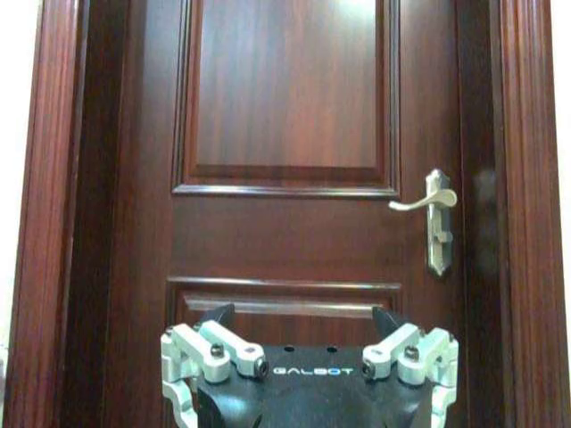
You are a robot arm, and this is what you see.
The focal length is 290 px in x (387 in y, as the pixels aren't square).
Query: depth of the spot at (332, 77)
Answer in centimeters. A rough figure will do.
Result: Looks like 58 centimeters.
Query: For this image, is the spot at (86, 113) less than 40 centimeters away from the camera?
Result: no
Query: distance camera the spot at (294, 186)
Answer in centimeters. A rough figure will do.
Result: Around 56 centimeters.
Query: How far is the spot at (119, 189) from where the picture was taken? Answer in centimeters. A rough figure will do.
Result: Maybe 57 centimeters.
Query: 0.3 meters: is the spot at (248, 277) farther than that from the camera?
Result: yes
